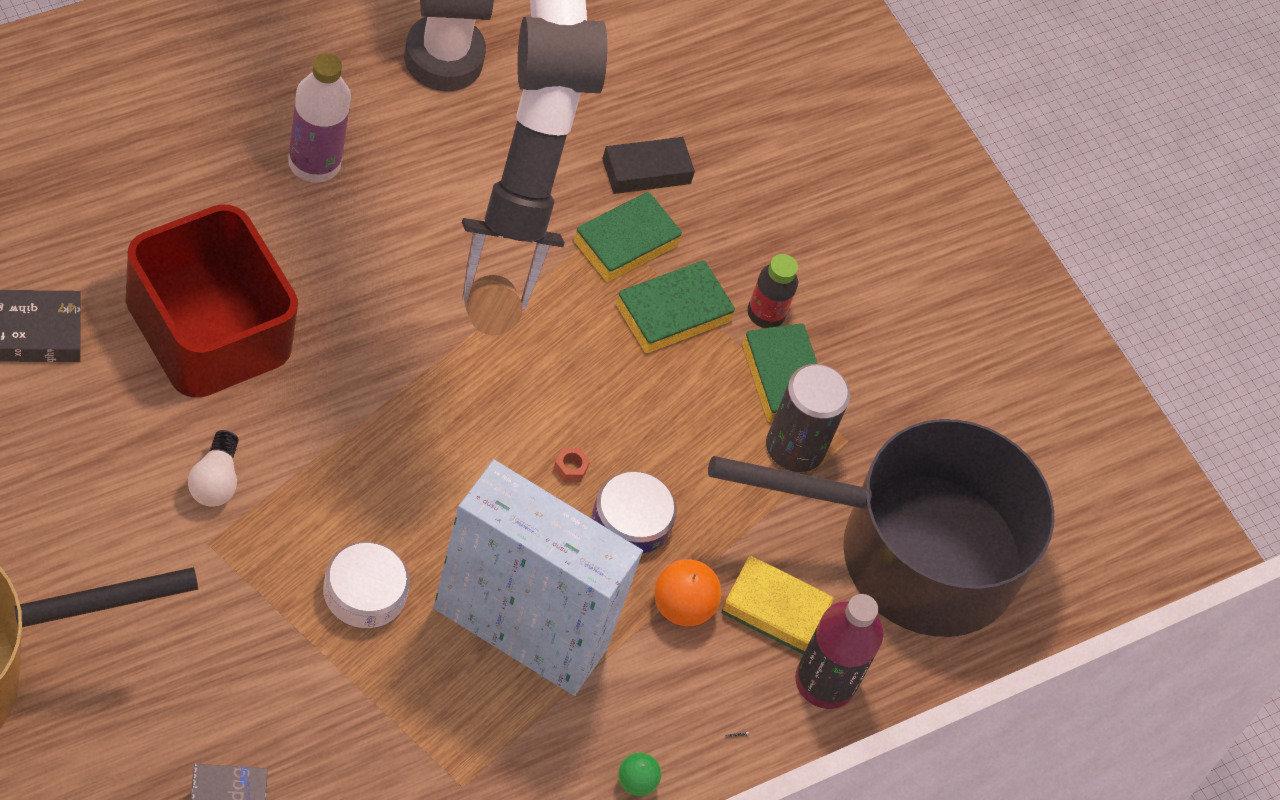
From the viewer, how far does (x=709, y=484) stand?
3.136 m

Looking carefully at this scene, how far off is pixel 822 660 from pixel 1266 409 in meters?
1.434

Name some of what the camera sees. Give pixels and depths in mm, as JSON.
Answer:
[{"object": "bottle", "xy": [320, 121], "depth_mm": 3156}, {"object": "sponge", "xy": [627, 236], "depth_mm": 3252}]

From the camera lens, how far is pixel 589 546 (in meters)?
2.824

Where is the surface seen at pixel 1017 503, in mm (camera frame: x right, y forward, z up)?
(401, 3136, -110)

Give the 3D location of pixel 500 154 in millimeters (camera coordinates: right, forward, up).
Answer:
(-156, 3314, 275)

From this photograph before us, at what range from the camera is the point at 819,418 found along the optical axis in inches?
120.60

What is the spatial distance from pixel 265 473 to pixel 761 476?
0.513 m

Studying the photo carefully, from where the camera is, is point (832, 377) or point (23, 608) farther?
point (832, 377)

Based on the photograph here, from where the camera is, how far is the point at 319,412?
122.04 inches

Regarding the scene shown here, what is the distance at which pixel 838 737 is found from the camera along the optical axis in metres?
3.006

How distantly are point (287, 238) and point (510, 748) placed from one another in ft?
2.098

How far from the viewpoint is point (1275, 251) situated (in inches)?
170.38

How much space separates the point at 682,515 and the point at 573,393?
18.2cm

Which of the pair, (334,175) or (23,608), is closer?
(23,608)

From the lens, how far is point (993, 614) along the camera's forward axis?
307.8 centimetres

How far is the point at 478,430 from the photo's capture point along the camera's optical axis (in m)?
3.122

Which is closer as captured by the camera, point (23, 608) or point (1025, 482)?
point (23, 608)
